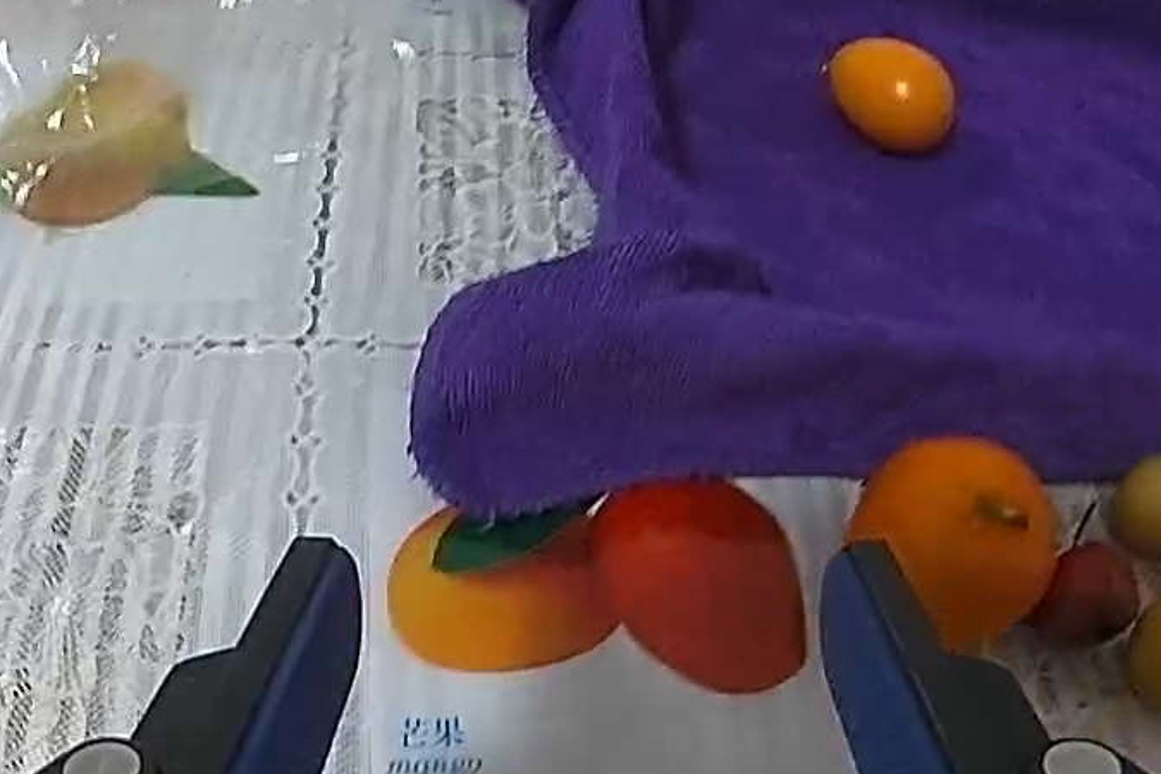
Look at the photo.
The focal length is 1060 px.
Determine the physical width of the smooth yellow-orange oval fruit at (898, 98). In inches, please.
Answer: About 1.6 in
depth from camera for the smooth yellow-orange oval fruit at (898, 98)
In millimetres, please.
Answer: About 295 mm
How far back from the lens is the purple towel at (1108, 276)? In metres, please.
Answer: About 0.288 m
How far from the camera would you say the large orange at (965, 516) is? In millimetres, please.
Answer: About 187 mm
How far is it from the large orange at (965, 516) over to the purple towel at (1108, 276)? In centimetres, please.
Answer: About 13.9 cm
